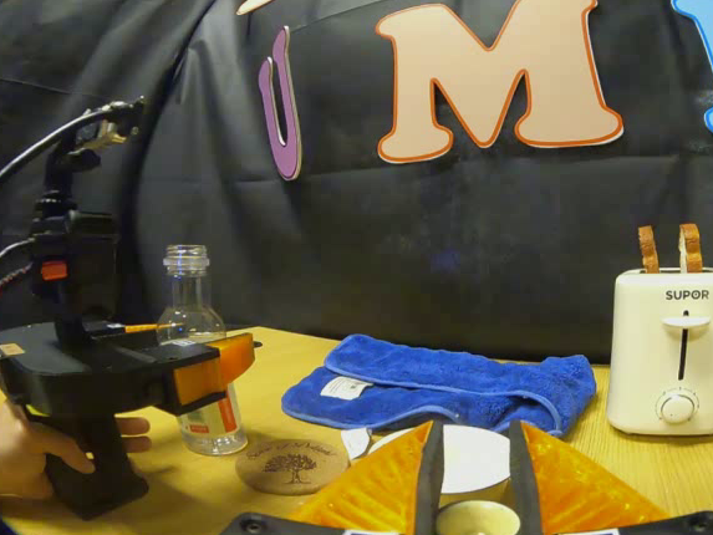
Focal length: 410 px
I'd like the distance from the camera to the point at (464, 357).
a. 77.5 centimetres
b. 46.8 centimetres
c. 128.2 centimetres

b. 46.8 centimetres

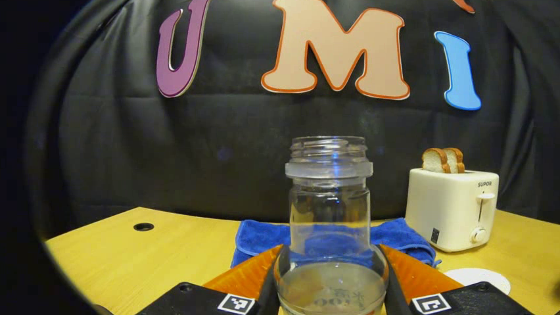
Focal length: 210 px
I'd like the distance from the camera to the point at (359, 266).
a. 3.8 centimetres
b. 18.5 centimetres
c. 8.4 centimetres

c. 8.4 centimetres

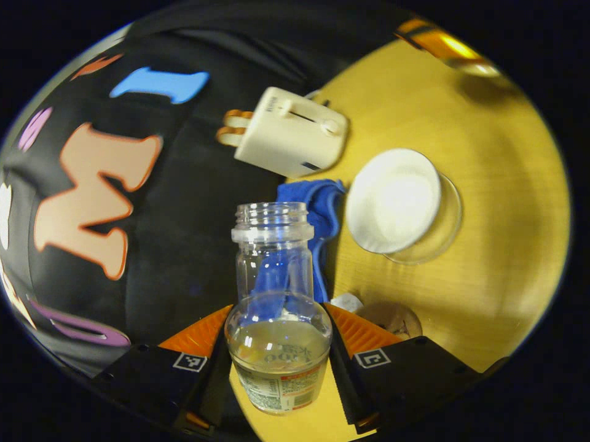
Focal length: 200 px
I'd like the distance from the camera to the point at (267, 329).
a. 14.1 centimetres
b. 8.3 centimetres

b. 8.3 centimetres

